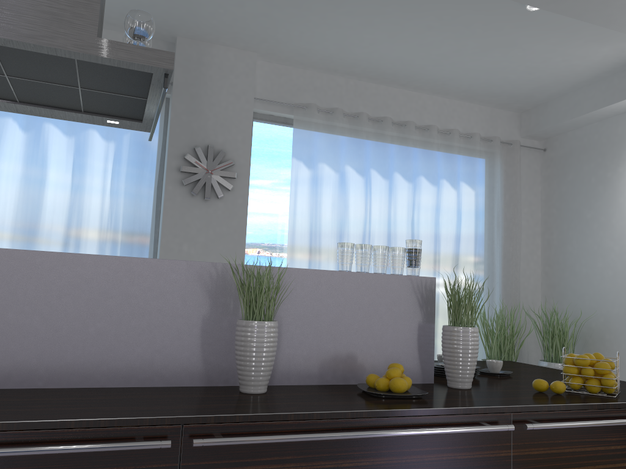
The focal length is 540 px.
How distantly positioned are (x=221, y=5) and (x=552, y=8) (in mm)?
2489

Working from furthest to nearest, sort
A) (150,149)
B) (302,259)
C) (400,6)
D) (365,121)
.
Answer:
(365,121) > (302,259) > (150,149) > (400,6)

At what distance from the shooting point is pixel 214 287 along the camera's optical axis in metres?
1.99

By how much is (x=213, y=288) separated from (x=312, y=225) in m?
3.34

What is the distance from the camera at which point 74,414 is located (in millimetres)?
1417

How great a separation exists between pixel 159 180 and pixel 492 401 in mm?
3875

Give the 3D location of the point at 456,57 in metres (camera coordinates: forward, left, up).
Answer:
(5.11, -1.36, 1.67)

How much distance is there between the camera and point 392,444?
65.8 inches

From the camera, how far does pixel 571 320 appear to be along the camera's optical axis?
590 cm

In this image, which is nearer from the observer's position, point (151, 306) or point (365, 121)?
point (151, 306)

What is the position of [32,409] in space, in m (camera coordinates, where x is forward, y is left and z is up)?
(1.46, 0.75, -0.47)

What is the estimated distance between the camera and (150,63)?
2049mm

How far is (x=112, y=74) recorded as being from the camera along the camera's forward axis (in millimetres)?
2173

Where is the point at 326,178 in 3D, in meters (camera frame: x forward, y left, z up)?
(5.44, -0.13, 0.57)

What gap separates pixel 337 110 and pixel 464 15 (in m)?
1.58

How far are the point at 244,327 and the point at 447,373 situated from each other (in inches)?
34.9

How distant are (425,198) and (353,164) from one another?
2.98 feet

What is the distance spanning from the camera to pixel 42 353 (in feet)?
5.82

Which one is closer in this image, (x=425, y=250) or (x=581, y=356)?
(x=581, y=356)

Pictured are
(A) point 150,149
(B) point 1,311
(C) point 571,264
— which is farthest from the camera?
(C) point 571,264

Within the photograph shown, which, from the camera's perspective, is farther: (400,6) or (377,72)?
(377,72)

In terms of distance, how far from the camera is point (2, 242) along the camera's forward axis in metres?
4.36

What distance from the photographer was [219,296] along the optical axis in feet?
6.55
